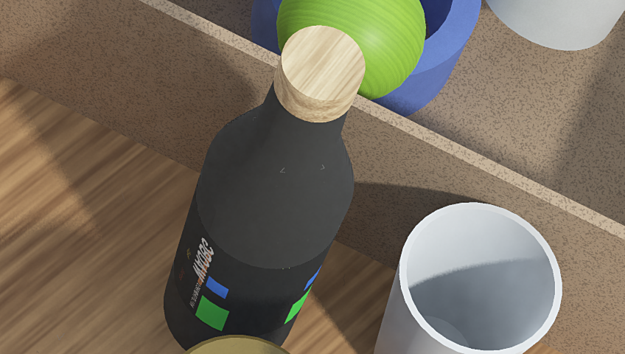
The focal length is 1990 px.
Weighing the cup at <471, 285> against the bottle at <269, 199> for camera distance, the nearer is the bottle.
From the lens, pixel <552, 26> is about 92.2 cm away.
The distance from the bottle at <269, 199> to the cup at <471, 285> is 16.4 cm.
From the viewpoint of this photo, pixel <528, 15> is 92.1 cm away.
